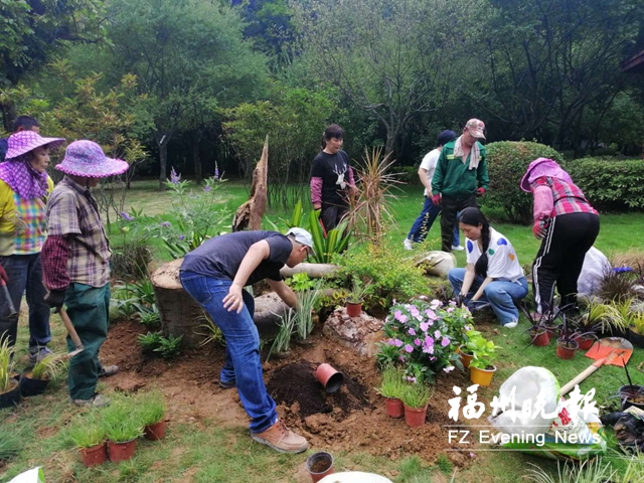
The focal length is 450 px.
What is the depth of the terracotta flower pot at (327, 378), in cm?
318.2
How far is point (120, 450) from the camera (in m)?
2.605
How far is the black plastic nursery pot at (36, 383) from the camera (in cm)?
337.9
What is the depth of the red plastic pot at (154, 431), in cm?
279.9
